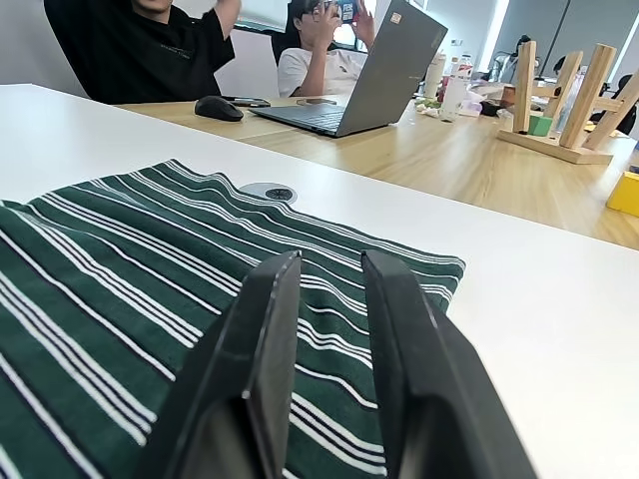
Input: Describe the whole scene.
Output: A dark green cloth with white stripes lies on a white table, with two dark gripper fingers reaching over it. Behind it is a light wooden desk holding a laptop, a mouse, a wooden rack and assorted clutter. Two people sit in the background, one of them holding up a phone.
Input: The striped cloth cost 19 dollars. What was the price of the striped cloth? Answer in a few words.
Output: 19 dollars
Input: Distance from camera to the black computer mouse at <218, 109>: does it exceed 300 millimeters?
Output: yes
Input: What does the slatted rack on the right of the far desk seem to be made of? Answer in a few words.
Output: Light-coloured wood
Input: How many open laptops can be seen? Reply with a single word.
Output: One
Input: Find the distance between the surface at <184, 189> and the camera.
Output: ~278 millimeters
